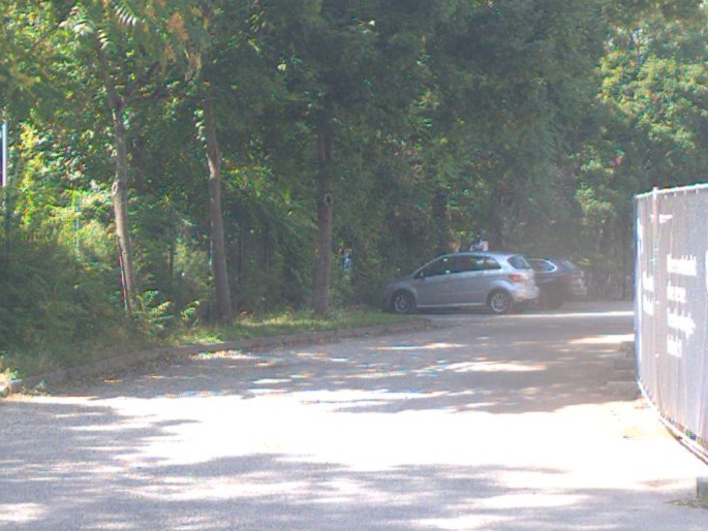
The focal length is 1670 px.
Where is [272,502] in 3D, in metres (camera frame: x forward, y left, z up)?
(10.48, 0.51, -1.42)

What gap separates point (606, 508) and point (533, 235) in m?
52.1

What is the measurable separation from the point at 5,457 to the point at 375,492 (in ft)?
11.0

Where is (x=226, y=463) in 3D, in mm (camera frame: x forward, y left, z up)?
(12533, 953, -1419)

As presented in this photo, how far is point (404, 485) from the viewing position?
1132cm

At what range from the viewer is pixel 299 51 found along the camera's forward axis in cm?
2751

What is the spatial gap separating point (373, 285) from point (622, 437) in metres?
33.6

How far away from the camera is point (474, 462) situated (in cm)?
1247

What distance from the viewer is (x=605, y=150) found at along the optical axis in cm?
6467

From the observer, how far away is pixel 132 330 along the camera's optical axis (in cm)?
2320

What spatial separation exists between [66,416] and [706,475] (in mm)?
7093

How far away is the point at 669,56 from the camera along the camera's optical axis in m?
68.5

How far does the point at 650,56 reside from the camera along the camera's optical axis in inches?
2674

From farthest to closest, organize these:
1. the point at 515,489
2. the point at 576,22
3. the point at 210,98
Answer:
the point at 576,22, the point at 210,98, the point at 515,489

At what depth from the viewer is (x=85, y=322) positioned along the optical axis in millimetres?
22576

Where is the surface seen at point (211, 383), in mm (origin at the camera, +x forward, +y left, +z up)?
(19178, 1633, -1300)

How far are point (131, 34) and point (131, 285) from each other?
710 cm

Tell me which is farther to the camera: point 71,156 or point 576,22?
point 576,22

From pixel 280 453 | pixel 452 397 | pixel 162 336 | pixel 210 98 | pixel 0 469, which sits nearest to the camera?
pixel 0 469

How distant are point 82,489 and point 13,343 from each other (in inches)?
353

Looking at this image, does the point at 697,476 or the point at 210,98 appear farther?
the point at 210,98

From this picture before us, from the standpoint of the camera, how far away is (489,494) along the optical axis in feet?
35.6

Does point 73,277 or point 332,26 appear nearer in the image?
point 73,277
